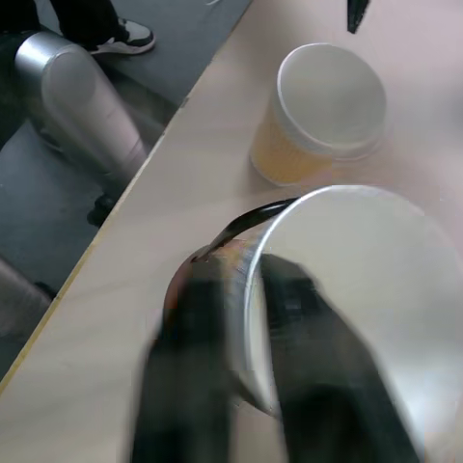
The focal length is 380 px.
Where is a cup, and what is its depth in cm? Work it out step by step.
Pixel: (325, 116)
Edge pixels: (270, 102), (379, 141)
Apparent size = √((379 − 270)² + (141 − 102)²) = 116 px
Actual size ≈ 6.9 cm
Depth = focal length × actual size / apparent size = 380 × 6.9 / 116 = 22.6 cm
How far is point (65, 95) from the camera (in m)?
0.398
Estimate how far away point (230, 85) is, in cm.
31.4
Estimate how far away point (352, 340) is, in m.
0.067
